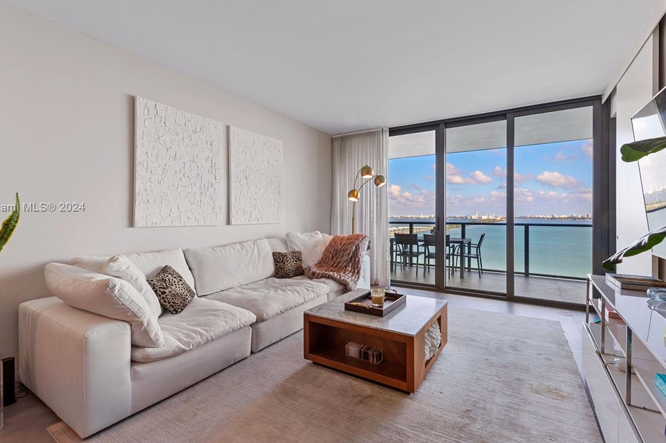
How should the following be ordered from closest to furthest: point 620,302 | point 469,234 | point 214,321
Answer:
point 620,302 → point 214,321 → point 469,234

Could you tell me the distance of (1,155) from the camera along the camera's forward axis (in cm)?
219

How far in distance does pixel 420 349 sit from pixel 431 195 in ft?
10.1

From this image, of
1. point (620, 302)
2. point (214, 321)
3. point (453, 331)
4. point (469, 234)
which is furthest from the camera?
point (469, 234)

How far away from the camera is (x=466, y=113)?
4.20 metres

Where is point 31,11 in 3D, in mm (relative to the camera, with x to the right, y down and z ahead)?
(-2070, -1458, 2272)

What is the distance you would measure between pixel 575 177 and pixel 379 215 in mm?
2532

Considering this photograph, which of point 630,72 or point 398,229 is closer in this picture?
point 630,72

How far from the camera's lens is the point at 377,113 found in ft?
14.1

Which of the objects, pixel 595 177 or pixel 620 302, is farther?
pixel 595 177

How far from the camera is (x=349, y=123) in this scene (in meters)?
4.74

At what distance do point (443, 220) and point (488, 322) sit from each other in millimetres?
1665

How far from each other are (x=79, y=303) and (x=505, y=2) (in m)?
3.14

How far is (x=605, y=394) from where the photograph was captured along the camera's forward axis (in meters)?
1.67

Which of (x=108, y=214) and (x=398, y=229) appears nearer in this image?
(x=108, y=214)

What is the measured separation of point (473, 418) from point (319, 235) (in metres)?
2.98

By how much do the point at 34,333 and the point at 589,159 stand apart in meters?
5.19

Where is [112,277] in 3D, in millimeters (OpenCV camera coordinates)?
(-1248, 315, 1920)

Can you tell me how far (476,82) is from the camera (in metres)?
3.19

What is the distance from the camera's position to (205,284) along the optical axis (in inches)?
122

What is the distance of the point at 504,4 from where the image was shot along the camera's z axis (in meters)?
1.99

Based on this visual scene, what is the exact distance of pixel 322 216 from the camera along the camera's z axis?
5.28m

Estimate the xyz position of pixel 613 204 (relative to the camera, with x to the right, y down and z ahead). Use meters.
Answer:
(3.09, -0.20, 3.40)
